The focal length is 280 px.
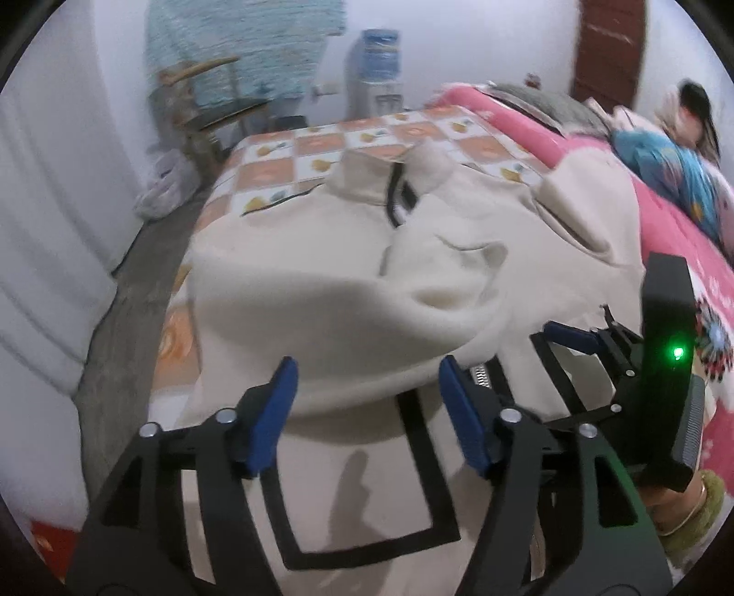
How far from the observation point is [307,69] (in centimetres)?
142.8

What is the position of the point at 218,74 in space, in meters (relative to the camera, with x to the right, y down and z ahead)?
(-0.972, -1.415, 1.210)

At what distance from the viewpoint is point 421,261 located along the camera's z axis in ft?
0.838

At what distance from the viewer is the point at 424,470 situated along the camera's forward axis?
0.531 ft

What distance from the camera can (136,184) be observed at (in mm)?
1100

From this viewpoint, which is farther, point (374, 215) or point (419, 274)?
point (374, 215)

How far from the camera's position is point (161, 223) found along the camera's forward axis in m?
1.183

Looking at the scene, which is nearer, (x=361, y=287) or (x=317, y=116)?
(x=361, y=287)

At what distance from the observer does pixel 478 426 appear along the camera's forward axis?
0.231 feet

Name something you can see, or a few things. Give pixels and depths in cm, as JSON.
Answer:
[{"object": "checkered bed sheet", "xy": [321, 146], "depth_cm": 47.9}]

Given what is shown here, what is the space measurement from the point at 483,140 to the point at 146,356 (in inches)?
45.89

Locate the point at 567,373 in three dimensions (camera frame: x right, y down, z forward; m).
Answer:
(0.174, 0.070, 0.196)

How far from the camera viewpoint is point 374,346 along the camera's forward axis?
15.9cm

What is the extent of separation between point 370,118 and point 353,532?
71.4 cm

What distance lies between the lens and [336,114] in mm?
1755

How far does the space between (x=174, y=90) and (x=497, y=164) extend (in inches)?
70.79

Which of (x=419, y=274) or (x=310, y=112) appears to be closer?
(x=419, y=274)

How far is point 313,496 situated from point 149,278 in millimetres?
1223
